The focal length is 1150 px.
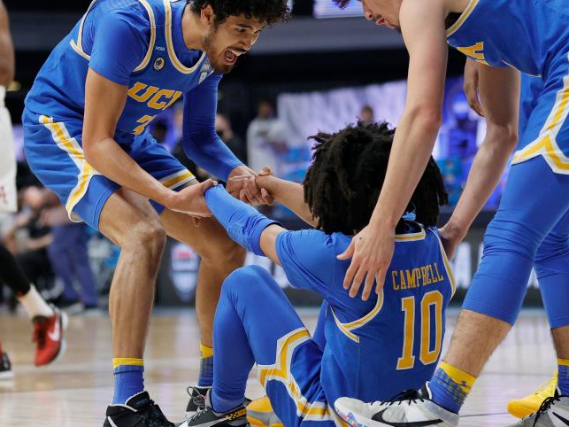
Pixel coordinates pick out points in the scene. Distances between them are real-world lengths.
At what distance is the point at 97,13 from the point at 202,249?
84 centimetres

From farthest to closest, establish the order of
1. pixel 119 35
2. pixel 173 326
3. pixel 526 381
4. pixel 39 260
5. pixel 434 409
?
pixel 39 260 > pixel 173 326 > pixel 526 381 > pixel 119 35 > pixel 434 409

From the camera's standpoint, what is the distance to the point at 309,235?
293cm

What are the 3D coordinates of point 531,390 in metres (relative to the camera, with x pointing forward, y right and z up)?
(4.56, 0.97, -0.69)

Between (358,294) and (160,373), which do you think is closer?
(358,294)

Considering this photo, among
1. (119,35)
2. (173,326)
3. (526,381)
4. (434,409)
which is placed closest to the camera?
(434,409)

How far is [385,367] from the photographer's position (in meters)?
2.93

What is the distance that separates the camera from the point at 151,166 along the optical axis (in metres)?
3.96

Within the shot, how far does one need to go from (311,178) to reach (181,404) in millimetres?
1599

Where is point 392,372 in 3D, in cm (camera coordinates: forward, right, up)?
(294, 27, -40)

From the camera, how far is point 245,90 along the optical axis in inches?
819

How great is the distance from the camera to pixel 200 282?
3.94 meters

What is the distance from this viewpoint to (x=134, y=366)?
3.29 meters

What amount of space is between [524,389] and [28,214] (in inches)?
381

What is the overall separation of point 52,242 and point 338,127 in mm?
8059

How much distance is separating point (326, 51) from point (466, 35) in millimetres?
17989

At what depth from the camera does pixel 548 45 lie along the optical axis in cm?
296

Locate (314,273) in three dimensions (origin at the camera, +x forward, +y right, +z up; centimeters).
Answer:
(290, 8, -15)

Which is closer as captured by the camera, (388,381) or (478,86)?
(388,381)

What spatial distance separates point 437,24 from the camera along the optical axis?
287cm

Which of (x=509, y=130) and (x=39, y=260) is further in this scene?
(x=39, y=260)

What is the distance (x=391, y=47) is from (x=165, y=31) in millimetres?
16598

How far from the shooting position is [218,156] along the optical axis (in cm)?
396
